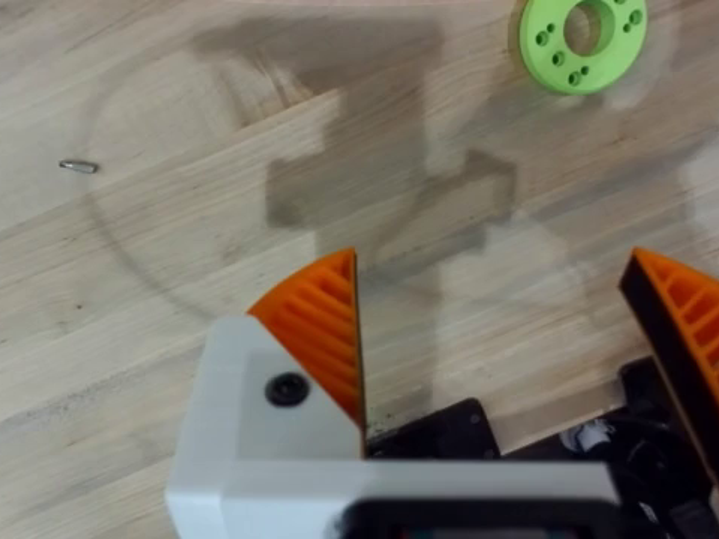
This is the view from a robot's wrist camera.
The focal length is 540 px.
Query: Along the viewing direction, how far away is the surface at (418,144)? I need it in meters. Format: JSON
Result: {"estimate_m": 0.420}
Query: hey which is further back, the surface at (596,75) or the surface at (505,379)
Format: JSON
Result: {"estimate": "surface at (505,379)"}
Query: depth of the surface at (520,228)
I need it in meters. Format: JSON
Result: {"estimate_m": 0.442}
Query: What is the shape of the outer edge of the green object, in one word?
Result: Round
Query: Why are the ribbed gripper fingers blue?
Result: The ribbed gripper fingers are not blue; they are orange.
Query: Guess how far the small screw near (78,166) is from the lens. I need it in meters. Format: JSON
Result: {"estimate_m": 0.398}
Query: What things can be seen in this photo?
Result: A green disc with holes, a small metal piece, a white and orange gripper, and some black equipment on a wooden surface.
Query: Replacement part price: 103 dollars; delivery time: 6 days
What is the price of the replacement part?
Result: 103 dollars
